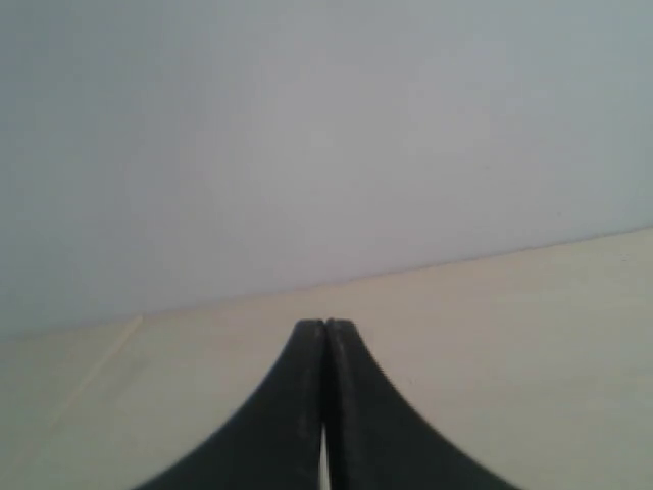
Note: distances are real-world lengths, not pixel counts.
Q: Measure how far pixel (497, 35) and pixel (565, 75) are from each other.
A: about 9.6 centimeters
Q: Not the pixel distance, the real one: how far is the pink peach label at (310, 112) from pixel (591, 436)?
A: no pink peach label visible
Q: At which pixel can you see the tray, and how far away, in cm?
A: not found
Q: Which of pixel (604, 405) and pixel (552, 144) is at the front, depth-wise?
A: pixel (604, 405)
